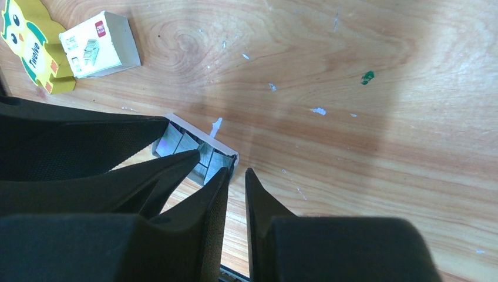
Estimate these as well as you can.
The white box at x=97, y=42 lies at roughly 15.8 cm from the camera.
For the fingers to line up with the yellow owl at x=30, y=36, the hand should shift 15.9 cm left.
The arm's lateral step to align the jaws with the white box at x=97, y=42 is 8.8 cm left.
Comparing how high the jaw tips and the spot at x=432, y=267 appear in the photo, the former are higher.
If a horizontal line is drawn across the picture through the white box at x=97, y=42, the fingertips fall below it.
